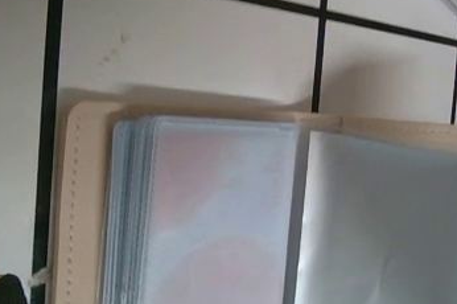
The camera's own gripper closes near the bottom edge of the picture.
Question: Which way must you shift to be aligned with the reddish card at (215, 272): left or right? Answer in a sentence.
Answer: Relative to my fingers, the reddish card at (215, 272) is on my left.

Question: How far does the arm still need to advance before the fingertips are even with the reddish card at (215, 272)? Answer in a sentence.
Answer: The fingertips would come level with the reddish card at (215, 272) after a forward move of 5.5cm.

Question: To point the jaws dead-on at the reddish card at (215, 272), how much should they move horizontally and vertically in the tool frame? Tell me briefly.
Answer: Move 1.5cm left and 4.6cm down.

